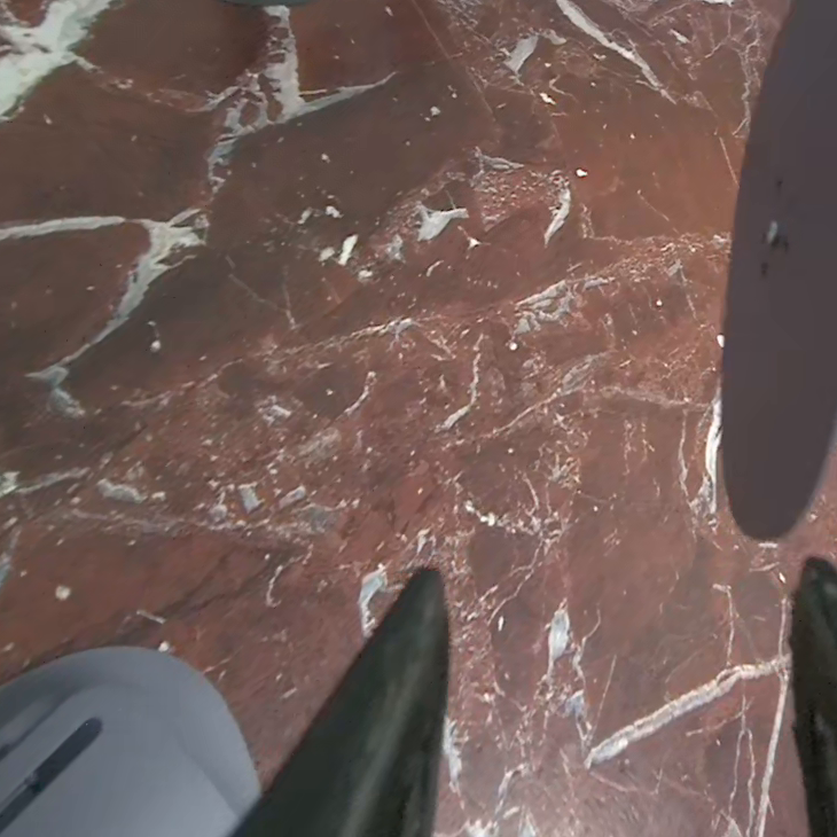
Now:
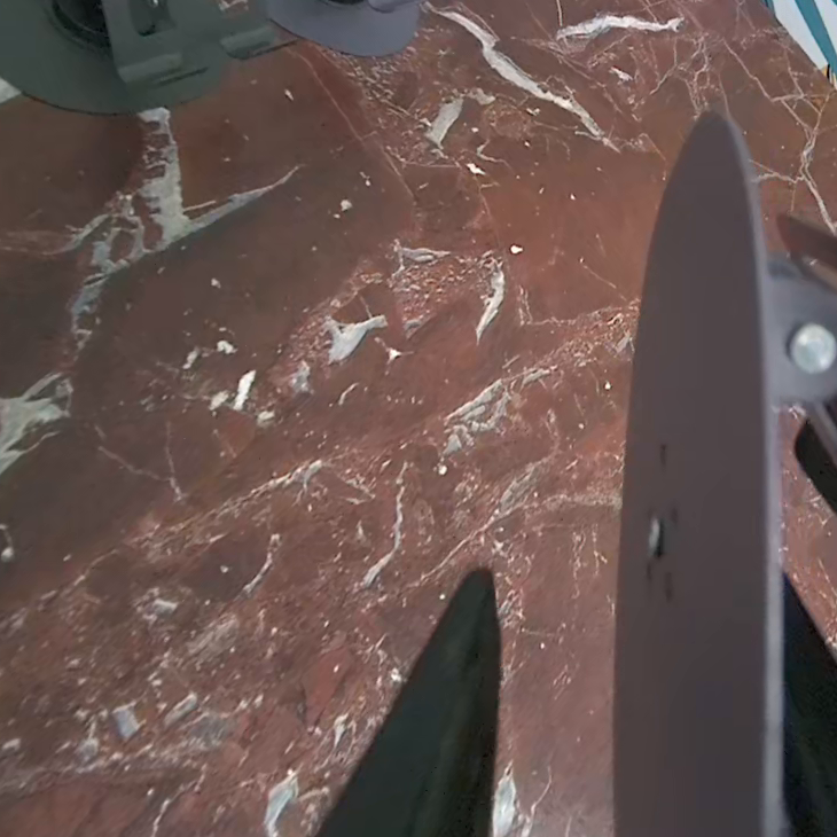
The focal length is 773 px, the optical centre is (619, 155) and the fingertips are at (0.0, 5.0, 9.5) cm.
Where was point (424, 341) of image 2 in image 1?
[500, 236]
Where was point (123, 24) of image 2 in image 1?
out of view
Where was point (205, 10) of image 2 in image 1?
out of view
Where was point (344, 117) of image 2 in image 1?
[435, 37]
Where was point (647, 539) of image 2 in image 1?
[766, 236]
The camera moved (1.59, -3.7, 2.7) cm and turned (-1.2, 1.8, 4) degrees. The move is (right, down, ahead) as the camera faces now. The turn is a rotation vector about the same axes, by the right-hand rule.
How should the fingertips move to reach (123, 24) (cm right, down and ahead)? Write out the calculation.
In image 1: out of view, so can't triangulate
Depth ≈ 24.1 cm
Right of the camera ≈ -15.5 cm
Down from the camera ≈ -3.8 cm
From the fingertips = (right, down, depth) − fingertips = (-15.5, -3.8, 24.1) − (0.0, 5.0, 9.5) = (-15.5, -8.8, 14.6) cm
Between the fingers? no
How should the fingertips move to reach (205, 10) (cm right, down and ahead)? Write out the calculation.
In image 1: out of view, so can't triangulate
Depth ≈ 26.5 cm
Right of the camera ≈ -14.2 cm
Down from the camera ≈ -4.6 cm
From the fingertips = (right, down, depth) − fingertips = (-14.2, -4.6, 26.5) − (0.0, 5.0, 9.5) = (-14.2, -9.6, 17.0) cm
Between the fingers? no
